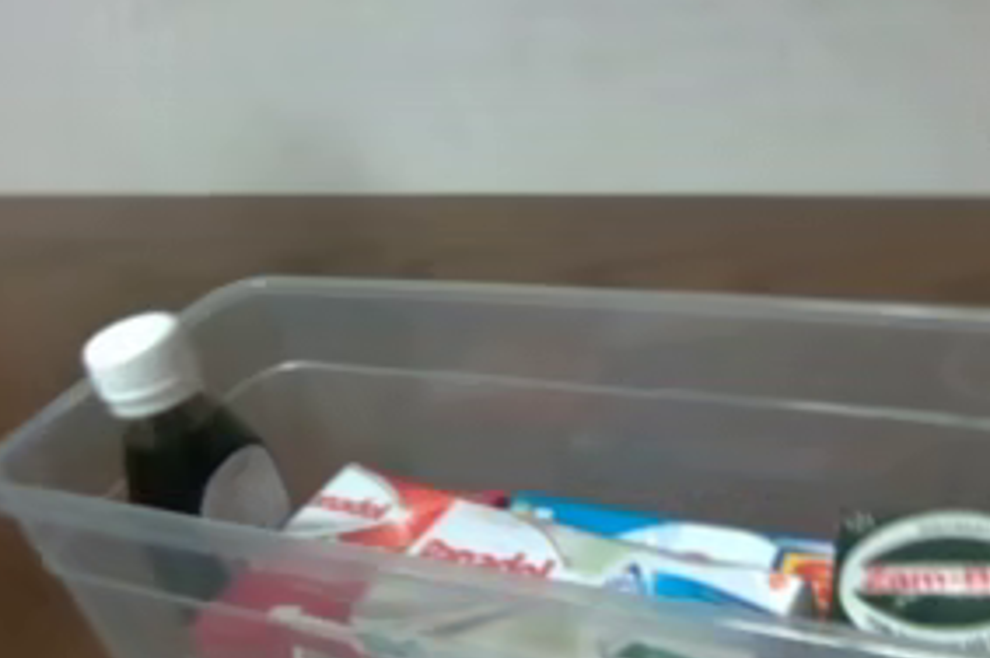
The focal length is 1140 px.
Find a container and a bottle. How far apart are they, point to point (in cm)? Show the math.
Container: pixel (739, 411), depth: about 35.8 cm
Bottle: pixel (194, 460), depth: about 35.5 cm
Offset in the image plane: about 17.2 cm
Depth offset = 35.8 - 35.5 = 0.3 cm
Distance = sqrt(offset in the image plane^2 + depth offset^2) = sqrt(17.2^2 + 0.3^2) = 17.2 cm
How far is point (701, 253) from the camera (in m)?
0.60
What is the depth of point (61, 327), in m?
0.66
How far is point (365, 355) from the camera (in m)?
0.41
